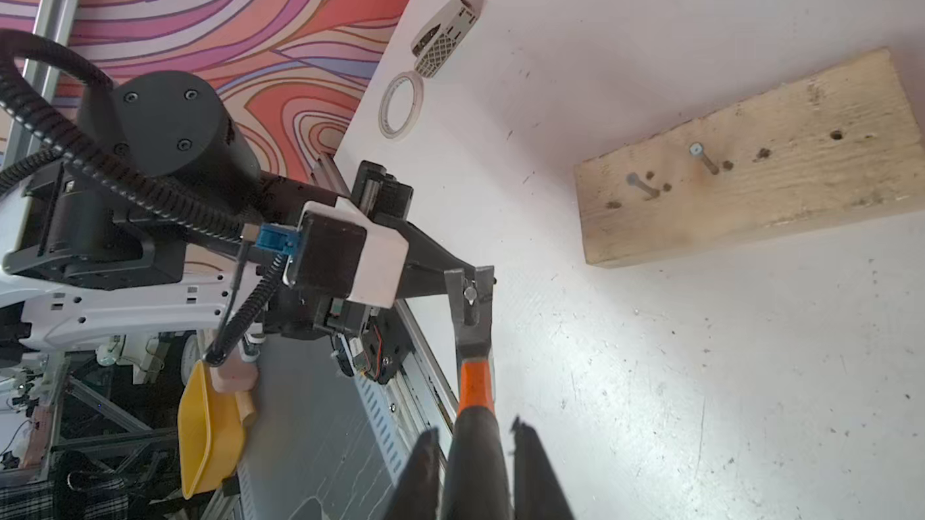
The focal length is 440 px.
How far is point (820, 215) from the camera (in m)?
0.253
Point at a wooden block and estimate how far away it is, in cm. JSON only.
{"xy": [816, 150], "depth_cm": 25.8}
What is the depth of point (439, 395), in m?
0.485
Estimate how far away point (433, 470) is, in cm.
7.4
